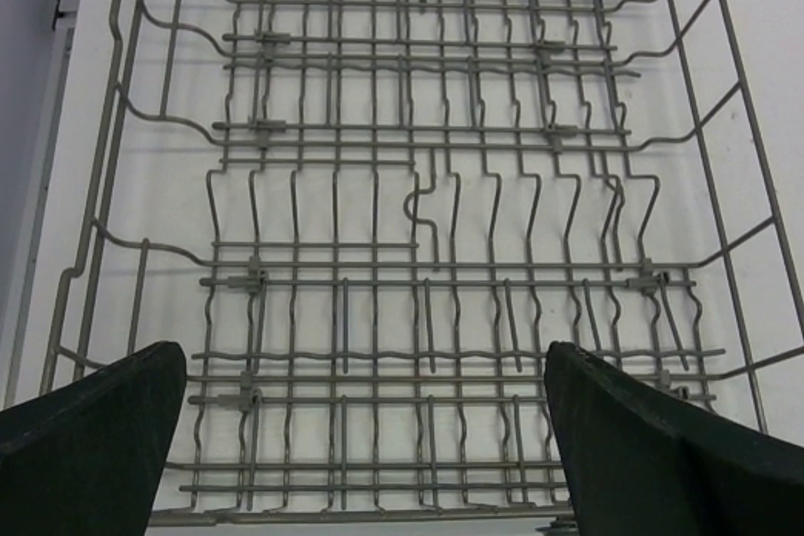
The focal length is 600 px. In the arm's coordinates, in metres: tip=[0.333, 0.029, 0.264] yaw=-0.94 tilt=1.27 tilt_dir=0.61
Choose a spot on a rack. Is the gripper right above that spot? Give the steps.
Rack: pixel (418, 151)
Where the gripper would land: (363, 464)
Gap right in the picture: about 0.041 m
Gap up in the picture: about 0.235 m
Picture right, in the arm's axes = (cos(yaw), sin(yaw)) = (cos(-0.94), sin(-0.94)) = (0.590, -0.808)
Picture up, in the arm's axes = (-sin(yaw), cos(yaw)) = (0.808, 0.590)
Move = gap right * picture right + gap up * picture up = 0.041 * (0.590, -0.808) + 0.235 * (0.808, 0.590) = (0.214, 0.106) m
Target = tip + move = (0.333, 0.029) + (0.214, 0.106) = (0.547, 0.135) m
Length of the move = sqrt(0.214^2 + 0.106^2) = 0.239 m
Lined up (within 0.02 m)? 0.239 >= 0.02, so no
